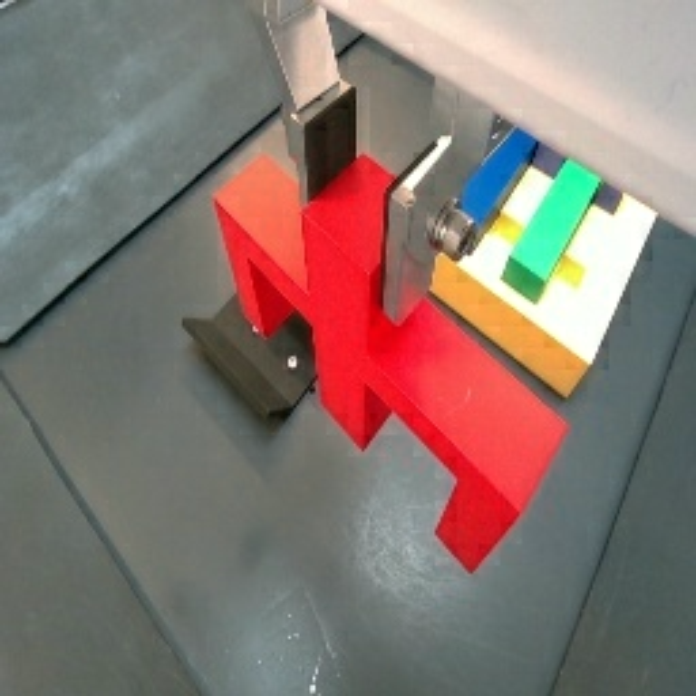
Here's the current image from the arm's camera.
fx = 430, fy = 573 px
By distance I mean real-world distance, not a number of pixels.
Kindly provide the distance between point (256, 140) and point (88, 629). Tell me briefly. Straight-line distance, point (256, 140) to point (88, 629): 46.6 centimetres.
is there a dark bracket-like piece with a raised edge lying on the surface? yes, there's one lying on the grey surface.
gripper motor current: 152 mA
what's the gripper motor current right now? the gripper motor current is 152 mA.
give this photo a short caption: robot gripper holding a red block
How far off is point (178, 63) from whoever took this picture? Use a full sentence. From where the picture was taken, point (178, 63) is about 53.2 centimetres away.
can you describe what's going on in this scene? a metal gripper is holding a chunky red piece with several prongs above a dark grey surface. behind it is a yellow base with green and blue pieces on it, and a small black angled part lies on the surface nearby.
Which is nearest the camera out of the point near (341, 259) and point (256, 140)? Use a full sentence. When the point near (341, 259) and point (256, 140) are compared by distance to the camera, the closer is the point near (341, 259).
